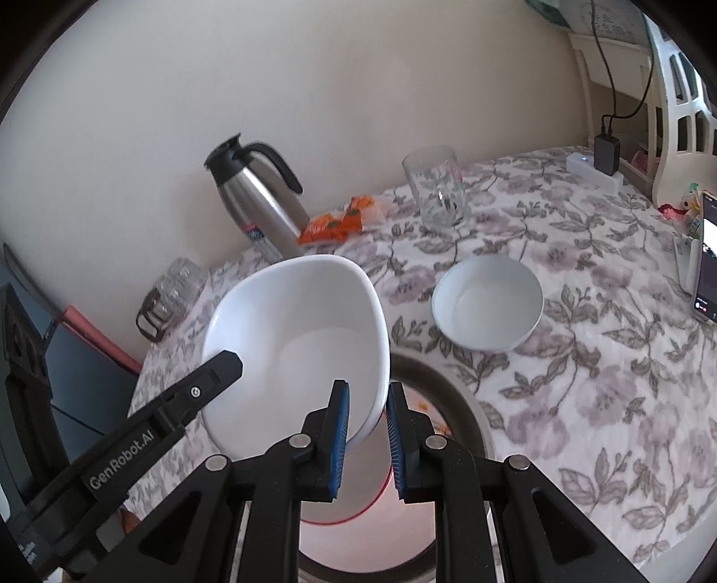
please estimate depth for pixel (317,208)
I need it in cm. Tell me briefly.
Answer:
Pixel (317,208) lies at roughly 60.4 cm from the camera.
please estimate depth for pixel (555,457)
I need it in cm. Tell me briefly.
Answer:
Pixel (555,457) lies at roughly 17.8 cm from the camera.
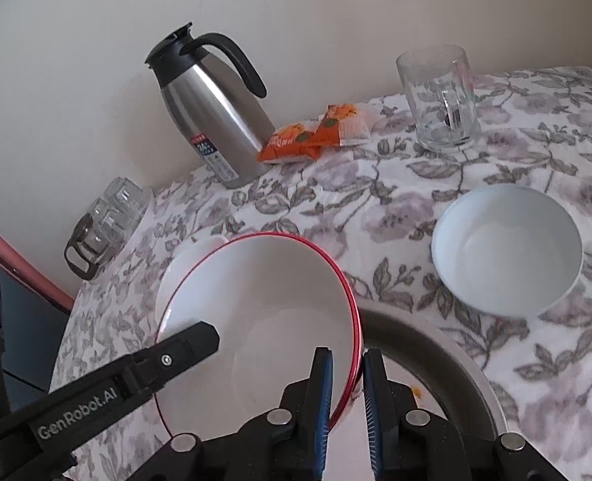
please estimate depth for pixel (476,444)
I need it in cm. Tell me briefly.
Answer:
Pixel (476,444) lies at roughly 5.8 cm from the camera.
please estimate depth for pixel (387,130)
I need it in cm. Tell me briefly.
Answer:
Pixel (387,130) lies at roughly 40.5 cm from the camera.
